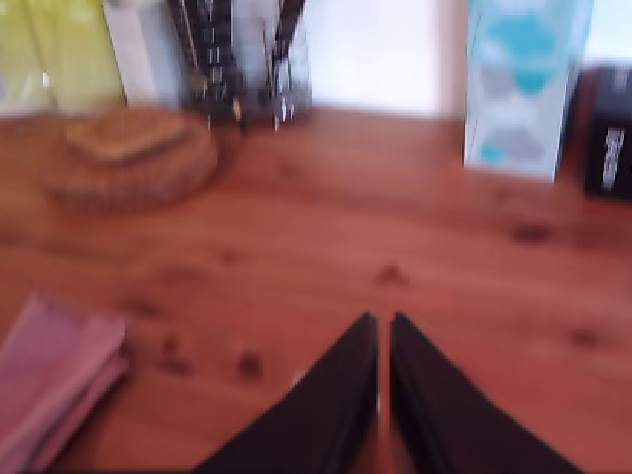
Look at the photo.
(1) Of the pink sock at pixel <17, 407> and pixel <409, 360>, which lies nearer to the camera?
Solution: Of the pink sock at pixel <17, 407> and pixel <409, 360>, the camera is closer to pixel <409, 360>.
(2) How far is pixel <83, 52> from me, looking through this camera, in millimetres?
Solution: The camera is separated from pixel <83, 52> by 848 mm.
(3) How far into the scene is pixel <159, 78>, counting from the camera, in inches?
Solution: From the viewpoint of this photo, pixel <159, 78> is 33.4 in away.
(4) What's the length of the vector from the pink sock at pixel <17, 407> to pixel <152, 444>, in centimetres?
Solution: The Euclidean distance from the pink sock at pixel <17, 407> to pixel <152, 444> measures 9.9 cm.
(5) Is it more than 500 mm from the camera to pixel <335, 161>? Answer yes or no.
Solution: Yes
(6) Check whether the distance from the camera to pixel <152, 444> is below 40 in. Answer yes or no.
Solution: Yes
